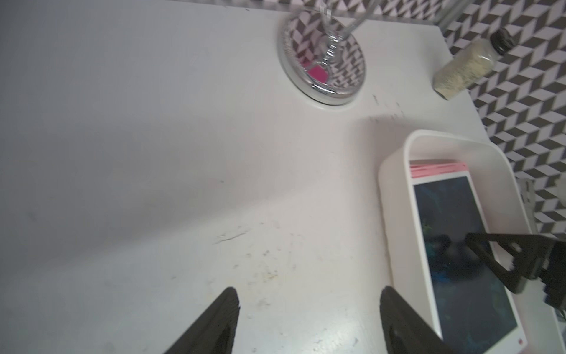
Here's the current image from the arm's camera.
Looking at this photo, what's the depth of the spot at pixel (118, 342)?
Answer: 0.171 m.
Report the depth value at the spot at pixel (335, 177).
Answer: 0.300 m.
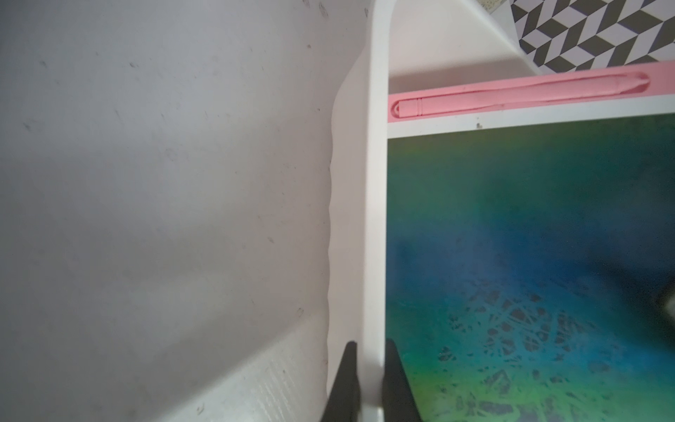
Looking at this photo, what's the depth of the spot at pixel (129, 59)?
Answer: 0.105 m.
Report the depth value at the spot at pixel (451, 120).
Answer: 0.115 m.
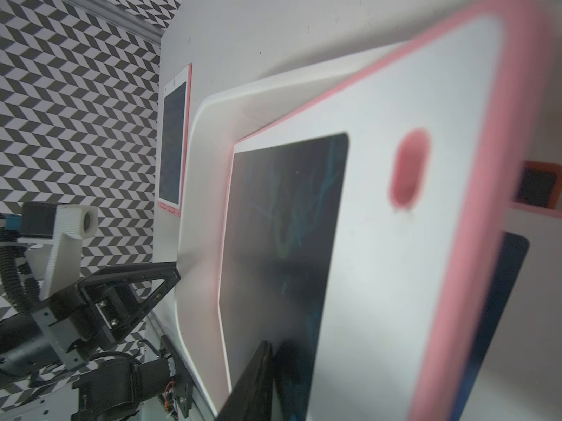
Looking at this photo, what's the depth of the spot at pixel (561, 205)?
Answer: 0.100 m.
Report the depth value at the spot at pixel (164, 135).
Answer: 0.572 m.
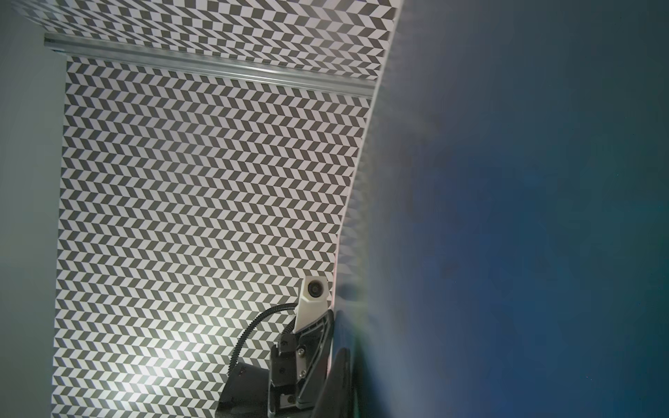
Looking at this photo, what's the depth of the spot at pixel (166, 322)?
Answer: 0.627 m.
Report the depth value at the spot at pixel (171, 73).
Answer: 0.584 m.
